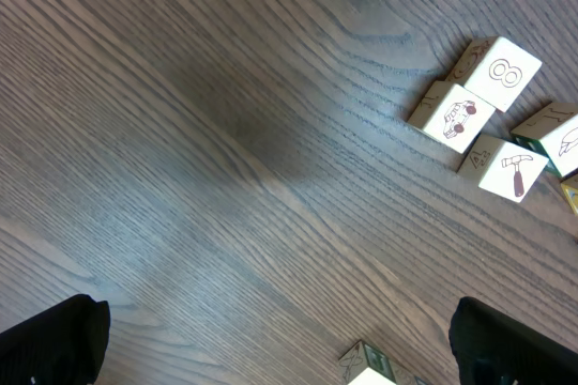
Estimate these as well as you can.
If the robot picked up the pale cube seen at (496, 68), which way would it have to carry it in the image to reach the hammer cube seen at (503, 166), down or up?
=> down
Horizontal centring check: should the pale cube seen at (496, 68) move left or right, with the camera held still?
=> left
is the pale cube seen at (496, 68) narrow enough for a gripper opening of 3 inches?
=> Yep
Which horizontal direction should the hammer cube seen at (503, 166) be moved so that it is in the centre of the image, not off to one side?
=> left
